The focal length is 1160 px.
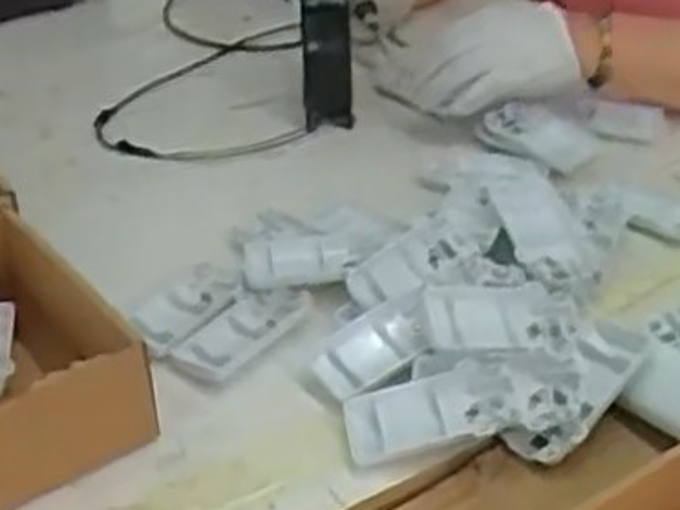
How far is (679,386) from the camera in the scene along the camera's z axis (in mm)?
634

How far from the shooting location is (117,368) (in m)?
0.61

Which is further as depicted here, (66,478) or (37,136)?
(37,136)

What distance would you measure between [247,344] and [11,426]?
16.7 centimetres

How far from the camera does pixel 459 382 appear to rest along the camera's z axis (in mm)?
648

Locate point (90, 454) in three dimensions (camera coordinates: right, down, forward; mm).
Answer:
(-136, 109, 630)

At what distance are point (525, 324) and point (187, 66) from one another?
0.48 m

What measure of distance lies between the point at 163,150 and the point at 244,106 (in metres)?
0.09

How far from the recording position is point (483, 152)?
879 mm

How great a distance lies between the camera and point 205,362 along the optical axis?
0.69 m

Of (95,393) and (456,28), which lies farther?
(456,28)

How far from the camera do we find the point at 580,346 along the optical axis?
66.4 cm

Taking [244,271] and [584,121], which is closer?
[244,271]

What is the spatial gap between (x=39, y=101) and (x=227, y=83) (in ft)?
0.55

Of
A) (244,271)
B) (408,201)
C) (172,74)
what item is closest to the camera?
(244,271)

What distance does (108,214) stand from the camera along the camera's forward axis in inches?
35.33

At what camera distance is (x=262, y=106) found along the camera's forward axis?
981mm

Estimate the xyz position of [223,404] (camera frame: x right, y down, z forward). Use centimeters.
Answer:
(-6.9, 8.8, 68.2)

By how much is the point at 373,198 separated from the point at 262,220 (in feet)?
0.28

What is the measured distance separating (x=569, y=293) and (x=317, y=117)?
0.31 m

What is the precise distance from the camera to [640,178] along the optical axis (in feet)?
2.82

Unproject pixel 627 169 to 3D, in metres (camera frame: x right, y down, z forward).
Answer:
(0.215, -0.064, 0.871)

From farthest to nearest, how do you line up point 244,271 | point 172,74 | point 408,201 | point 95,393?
point 172,74
point 408,201
point 244,271
point 95,393
